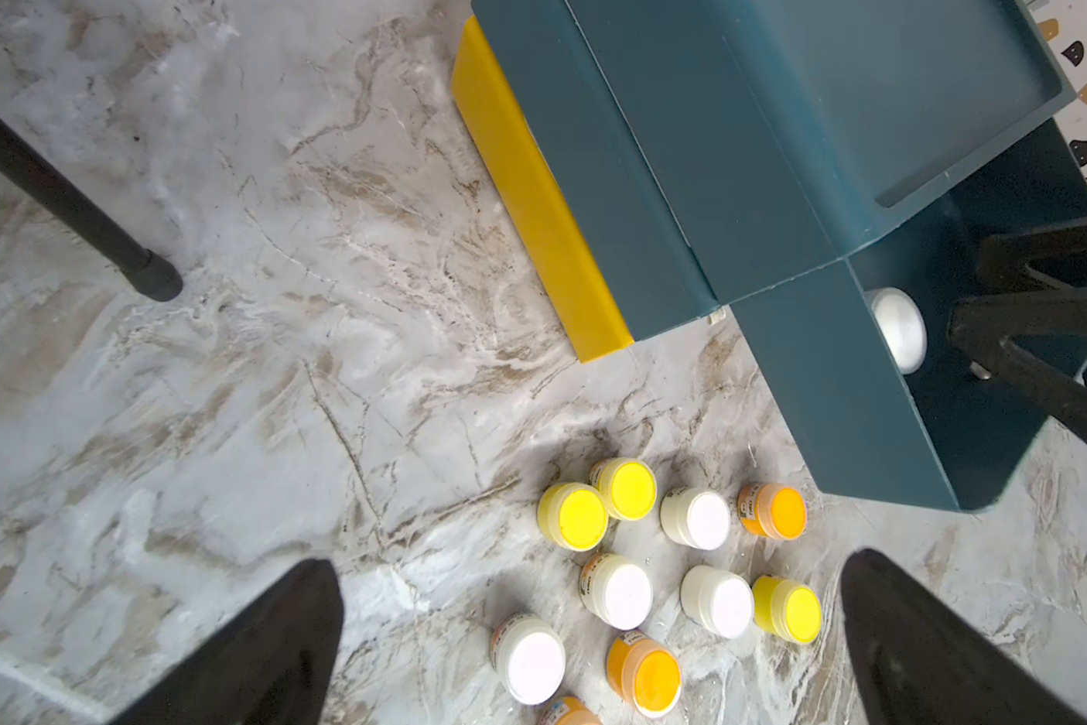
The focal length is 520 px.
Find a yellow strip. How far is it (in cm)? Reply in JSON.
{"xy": [538, 210], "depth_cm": 31.4}
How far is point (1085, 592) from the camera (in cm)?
49.4
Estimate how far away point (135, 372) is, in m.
0.260
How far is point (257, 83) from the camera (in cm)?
31.9
